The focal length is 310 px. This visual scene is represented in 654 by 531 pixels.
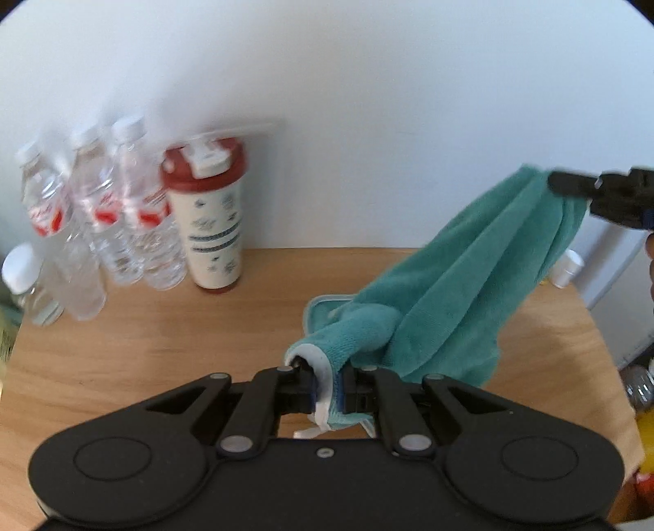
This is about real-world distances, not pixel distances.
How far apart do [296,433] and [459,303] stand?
20.6 centimetres

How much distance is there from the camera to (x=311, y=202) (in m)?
0.397

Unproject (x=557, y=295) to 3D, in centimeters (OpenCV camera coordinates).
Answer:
(43.1, 4.2, 45.1)

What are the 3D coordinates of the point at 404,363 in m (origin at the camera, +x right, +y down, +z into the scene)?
(0.040, 0.047, 0.150)

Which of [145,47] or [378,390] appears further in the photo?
[145,47]

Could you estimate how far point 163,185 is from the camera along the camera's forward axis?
252 millimetres

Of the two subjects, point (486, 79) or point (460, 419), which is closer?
point (460, 419)

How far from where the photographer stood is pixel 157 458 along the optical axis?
0.046 m

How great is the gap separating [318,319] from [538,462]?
0.325 metres

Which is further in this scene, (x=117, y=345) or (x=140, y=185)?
(x=117, y=345)

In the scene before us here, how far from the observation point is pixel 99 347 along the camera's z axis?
0.963 ft

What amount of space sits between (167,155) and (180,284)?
0.184 metres

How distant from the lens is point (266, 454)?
5.5 cm

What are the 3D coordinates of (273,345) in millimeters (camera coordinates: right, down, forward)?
(-61, 82, 338)

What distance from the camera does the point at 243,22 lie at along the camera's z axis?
207mm

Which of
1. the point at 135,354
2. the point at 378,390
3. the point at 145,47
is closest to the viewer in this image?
the point at 378,390

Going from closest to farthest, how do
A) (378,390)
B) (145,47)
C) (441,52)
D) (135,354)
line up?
(378,390) → (145,47) → (441,52) → (135,354)

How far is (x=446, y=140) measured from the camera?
345 mm

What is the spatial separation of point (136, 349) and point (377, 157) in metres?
0.375

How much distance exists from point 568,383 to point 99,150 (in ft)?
2.265

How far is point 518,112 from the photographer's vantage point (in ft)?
1.020

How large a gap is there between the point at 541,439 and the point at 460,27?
36.5cm

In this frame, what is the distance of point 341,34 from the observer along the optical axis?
23.3 centimetres
